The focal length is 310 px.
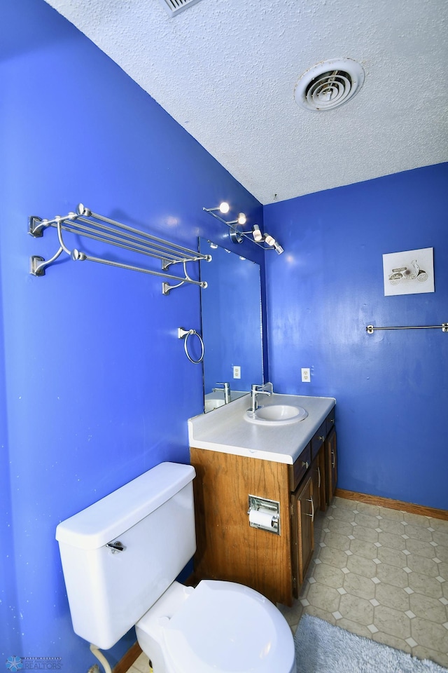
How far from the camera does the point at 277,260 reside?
2.61 m

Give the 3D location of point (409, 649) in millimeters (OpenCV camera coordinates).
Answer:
(760, 1278, 1257)

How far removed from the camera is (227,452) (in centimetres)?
149

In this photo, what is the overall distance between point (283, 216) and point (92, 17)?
1811 mm

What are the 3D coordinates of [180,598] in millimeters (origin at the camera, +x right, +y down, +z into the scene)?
(-161, 979, 1150)

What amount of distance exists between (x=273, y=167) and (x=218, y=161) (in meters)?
0.37

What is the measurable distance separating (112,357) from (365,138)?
1.83m

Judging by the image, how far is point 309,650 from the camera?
1264 millimetres

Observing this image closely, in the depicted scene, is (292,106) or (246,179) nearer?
(292,106)

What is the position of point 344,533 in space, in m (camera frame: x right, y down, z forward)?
(0.78, 1.27, 1.98)

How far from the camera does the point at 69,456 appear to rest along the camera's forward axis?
1006 mm

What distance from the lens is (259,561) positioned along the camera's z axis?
1.42 metres

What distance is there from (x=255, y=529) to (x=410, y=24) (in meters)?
2.10

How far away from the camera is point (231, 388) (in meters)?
2.04

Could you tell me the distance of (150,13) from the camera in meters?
1.03

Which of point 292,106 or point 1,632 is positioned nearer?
point 1,632

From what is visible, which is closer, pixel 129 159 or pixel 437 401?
pixel 129 159

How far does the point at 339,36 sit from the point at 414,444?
2.32 m

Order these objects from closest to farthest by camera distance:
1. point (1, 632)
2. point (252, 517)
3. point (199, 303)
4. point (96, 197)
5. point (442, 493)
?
1. point (1, 632)
2. point (96, 197)
3. point (252, 517)
4. point (199, 303)
5. point (442, 493)

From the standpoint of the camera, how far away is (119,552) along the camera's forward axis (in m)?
0.96

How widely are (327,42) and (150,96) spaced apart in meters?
0.77

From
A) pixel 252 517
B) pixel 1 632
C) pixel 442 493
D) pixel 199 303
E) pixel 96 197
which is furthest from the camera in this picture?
pixel 442 493

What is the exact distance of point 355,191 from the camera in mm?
2311
